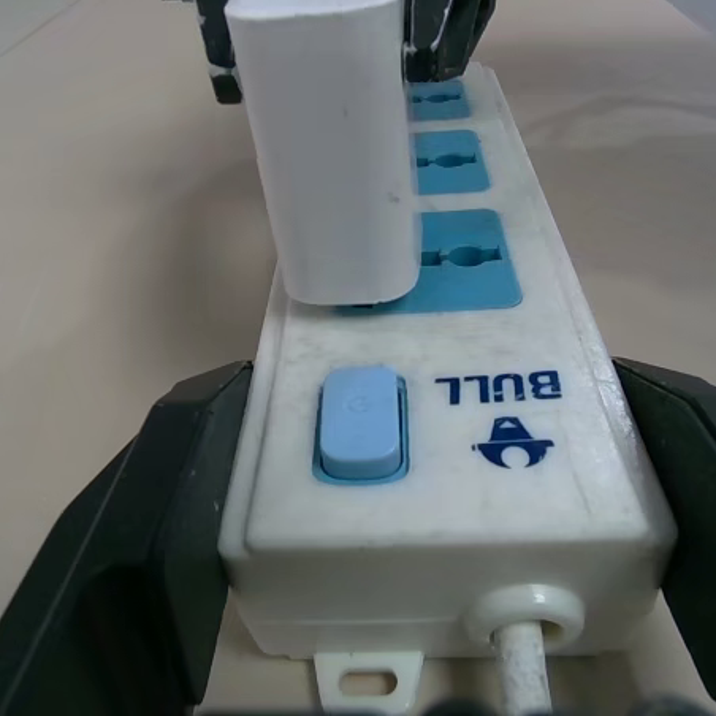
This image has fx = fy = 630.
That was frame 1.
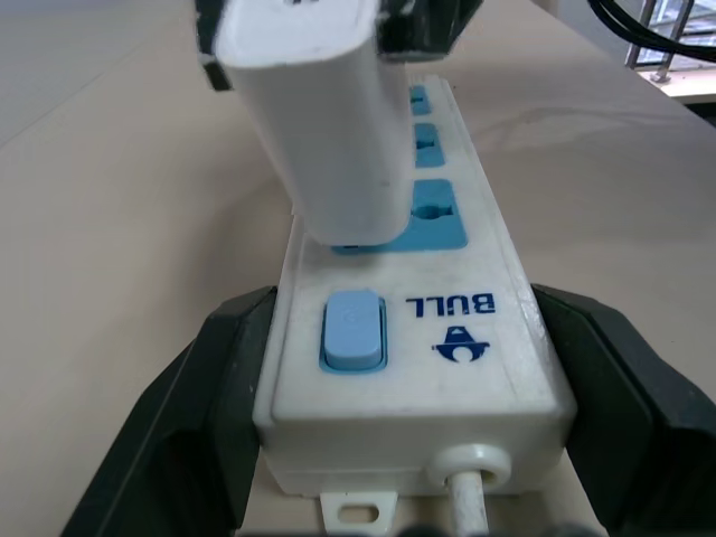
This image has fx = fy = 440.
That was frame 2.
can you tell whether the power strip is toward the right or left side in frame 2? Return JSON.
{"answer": "right"}
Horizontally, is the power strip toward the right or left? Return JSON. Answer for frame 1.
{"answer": "right"}
